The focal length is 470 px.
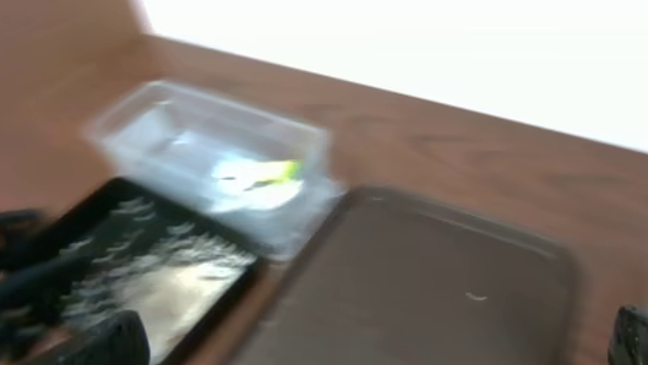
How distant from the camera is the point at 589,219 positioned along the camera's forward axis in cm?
53.7

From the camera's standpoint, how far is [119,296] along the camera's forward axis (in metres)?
0.56

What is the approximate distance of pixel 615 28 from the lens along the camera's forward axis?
524 mm

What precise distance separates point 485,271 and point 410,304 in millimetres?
93

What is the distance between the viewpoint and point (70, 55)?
0.97 meters

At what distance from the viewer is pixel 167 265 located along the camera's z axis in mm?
588

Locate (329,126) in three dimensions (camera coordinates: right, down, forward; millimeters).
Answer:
(11, -88, 746)

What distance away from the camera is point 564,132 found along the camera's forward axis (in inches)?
25.53

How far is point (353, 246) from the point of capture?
0.56 m

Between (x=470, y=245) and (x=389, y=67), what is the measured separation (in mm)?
347

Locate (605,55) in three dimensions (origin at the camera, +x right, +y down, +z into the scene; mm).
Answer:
(352, -158, 550)

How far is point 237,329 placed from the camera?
20.05 inches

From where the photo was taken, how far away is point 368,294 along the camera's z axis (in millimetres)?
514

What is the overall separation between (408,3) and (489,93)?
0.18 m

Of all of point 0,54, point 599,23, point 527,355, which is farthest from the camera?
point 0,54

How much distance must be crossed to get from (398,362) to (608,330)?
21.1cm

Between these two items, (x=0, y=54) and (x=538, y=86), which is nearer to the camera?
(x=538, y=86)

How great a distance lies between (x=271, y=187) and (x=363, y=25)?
309 millimetres

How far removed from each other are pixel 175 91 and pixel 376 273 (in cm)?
39.7

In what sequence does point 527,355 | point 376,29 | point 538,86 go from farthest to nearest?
1. point 376,29
2. point 538,86
3. point 527,355

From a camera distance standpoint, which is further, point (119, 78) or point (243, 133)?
point (119, 78)

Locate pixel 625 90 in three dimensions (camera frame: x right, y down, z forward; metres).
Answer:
(0.387, -0.118, 0.562)

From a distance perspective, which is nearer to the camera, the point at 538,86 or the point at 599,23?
the point at 599,23
